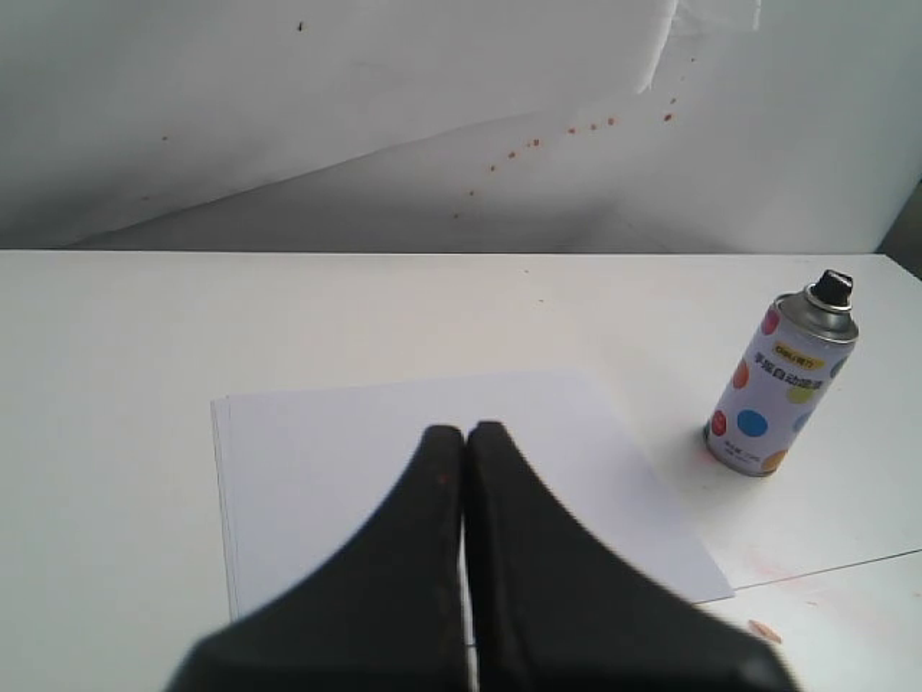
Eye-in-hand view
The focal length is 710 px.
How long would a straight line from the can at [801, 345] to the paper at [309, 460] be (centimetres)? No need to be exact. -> about 34 cm
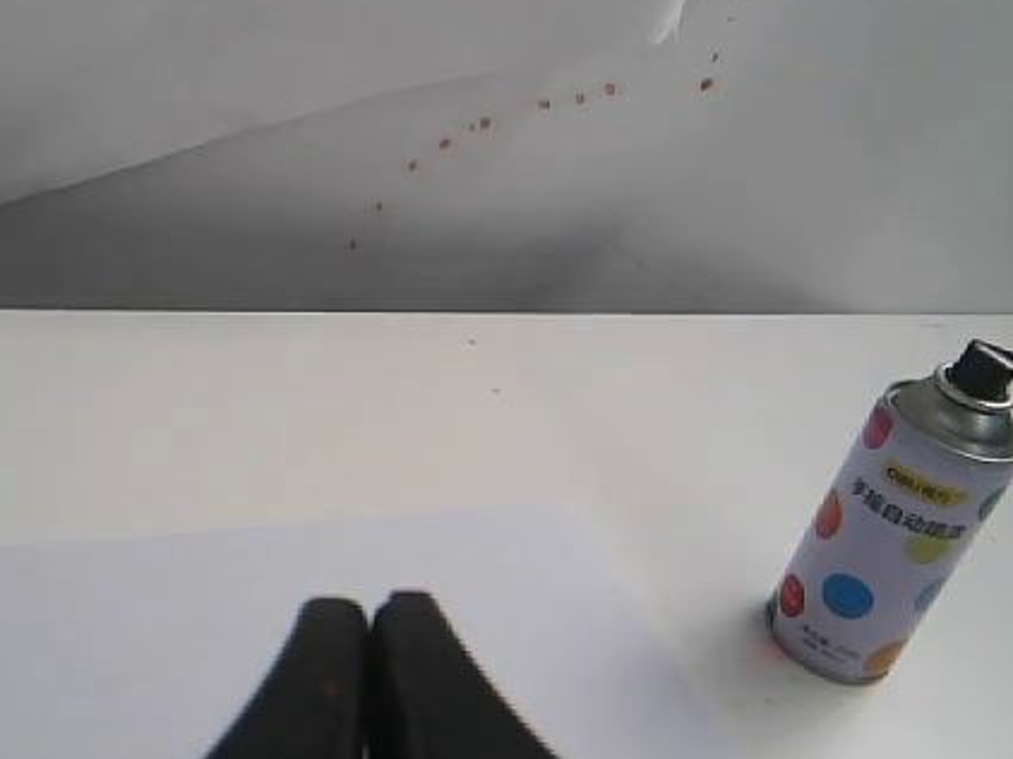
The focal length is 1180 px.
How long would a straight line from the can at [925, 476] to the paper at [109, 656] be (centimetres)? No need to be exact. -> about 34 cm
